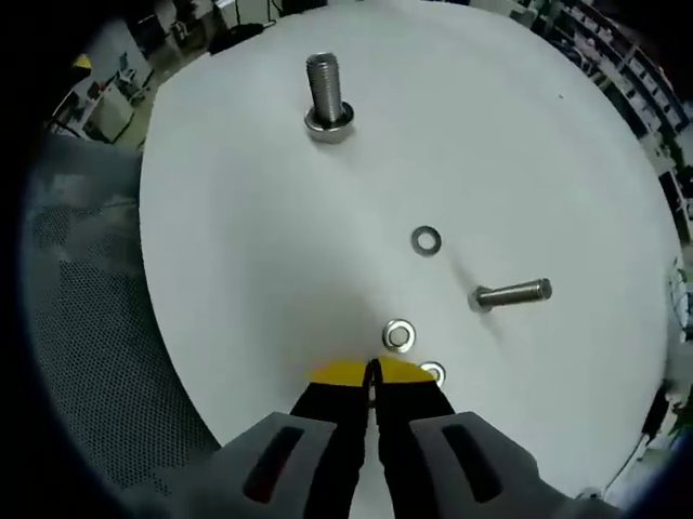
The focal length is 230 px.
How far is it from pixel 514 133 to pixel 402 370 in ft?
0.764

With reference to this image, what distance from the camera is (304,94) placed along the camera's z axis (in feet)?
0.562

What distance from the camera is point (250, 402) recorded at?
0.114 m

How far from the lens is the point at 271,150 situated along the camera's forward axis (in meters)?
0.155

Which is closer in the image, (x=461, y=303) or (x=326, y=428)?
(x=326, y=428)

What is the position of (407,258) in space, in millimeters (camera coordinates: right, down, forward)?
(26, -1, 136)

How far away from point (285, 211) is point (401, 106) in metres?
0.135

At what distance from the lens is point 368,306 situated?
0.426ft

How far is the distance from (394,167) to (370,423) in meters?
0.169

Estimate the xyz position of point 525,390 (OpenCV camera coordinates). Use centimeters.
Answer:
(11.8, 9.6, 11.6)

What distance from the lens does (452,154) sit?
0.156m

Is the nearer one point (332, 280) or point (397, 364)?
point (397, 364)

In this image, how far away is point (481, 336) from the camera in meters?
0.126

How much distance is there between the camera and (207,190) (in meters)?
0.147

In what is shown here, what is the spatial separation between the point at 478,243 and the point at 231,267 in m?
0.164

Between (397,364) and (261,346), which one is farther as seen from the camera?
(261,346)

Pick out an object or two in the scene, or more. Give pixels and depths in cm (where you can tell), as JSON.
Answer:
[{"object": "white mesh chair", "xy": [96, 324]}, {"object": "upright threaded stud", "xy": [329, 102], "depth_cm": 12.4}, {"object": "round white table", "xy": [238, 239], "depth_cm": 13.8}]

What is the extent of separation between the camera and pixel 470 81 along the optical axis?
185mm
